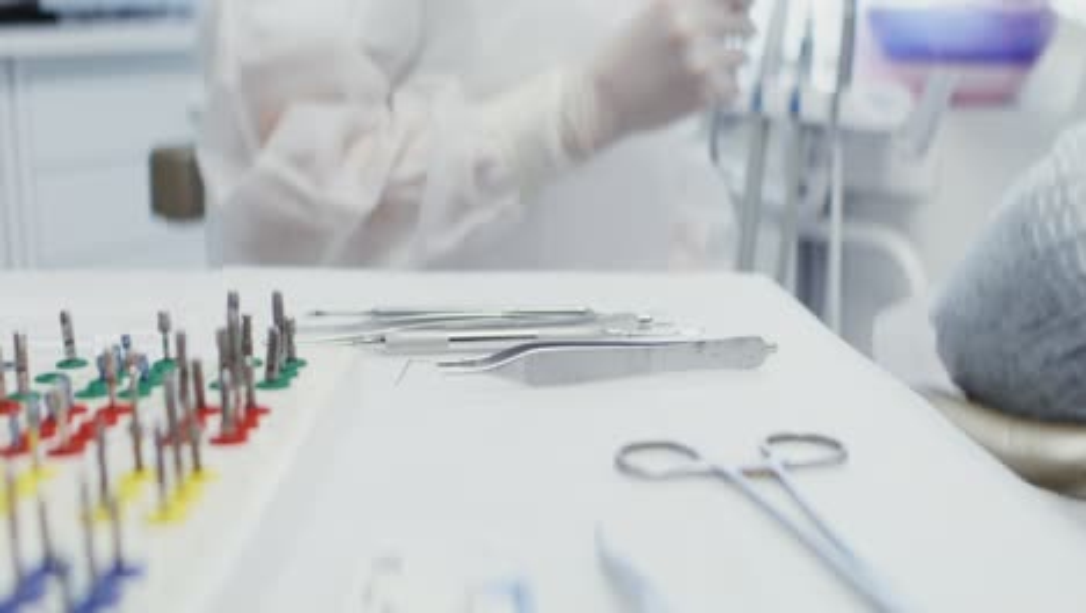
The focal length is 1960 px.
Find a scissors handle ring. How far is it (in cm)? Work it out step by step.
Pixel: (662, 451)
Edge pixels: (616, 460), (704, 463)
Apparent size = √((704 - 616)² + (463 - 460)²) = 88 px
True size ≈ 3.0 cm
Depth = focal length · true size / apparent size = 1960 · 3.0 / 88 = 66.8 cm
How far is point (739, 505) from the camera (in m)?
0.64
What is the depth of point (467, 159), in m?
1.01
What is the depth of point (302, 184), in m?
1.00
